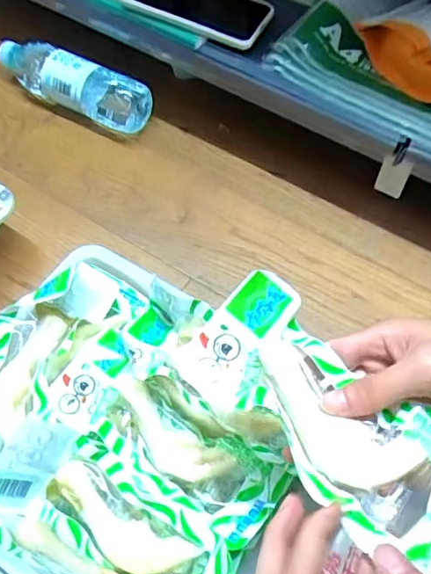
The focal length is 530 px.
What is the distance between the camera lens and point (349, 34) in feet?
1.840

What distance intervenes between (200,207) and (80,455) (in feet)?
1.040

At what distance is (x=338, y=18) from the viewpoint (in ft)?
1.814

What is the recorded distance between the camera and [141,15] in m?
0.609

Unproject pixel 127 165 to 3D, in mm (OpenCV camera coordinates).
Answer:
(-108, -151, 655)

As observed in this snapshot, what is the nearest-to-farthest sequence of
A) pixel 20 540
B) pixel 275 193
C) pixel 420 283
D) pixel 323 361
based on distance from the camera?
pixel 323 361 < pixel 20 540 < pixel 420 283 < pixel 275 193

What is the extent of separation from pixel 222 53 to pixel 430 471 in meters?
0.479

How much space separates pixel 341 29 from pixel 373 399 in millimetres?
431

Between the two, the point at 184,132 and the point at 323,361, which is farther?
the point at 184,132

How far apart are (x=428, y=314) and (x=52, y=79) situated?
1.730ft

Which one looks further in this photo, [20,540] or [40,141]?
[40,141]

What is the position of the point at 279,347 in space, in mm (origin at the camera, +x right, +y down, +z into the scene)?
(40, 38, 328)

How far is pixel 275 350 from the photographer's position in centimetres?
32.7

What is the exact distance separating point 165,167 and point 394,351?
42.6 cm

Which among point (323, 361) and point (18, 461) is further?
point (18, 461)

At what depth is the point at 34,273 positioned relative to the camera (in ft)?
1.874

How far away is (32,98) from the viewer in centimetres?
72.1

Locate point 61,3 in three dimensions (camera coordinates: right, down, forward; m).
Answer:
(-0.195, -0.358, 0.663)

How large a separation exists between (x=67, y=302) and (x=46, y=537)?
0.187m

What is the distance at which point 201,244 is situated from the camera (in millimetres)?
589

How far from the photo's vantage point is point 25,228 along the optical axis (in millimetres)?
605

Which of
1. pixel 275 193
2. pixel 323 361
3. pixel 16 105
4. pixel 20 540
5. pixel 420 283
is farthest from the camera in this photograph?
pixel 16 105

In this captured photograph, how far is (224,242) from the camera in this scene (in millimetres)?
591
